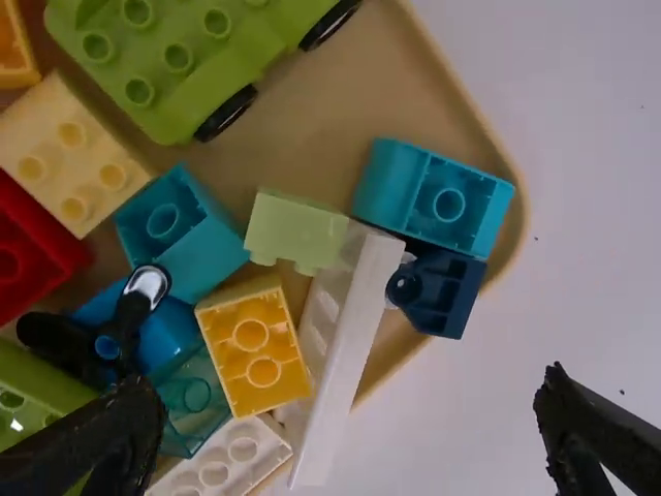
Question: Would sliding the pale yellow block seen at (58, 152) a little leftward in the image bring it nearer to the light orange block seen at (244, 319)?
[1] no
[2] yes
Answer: [1] no

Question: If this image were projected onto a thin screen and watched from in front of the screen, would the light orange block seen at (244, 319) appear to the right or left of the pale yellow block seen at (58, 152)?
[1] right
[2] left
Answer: [1] right

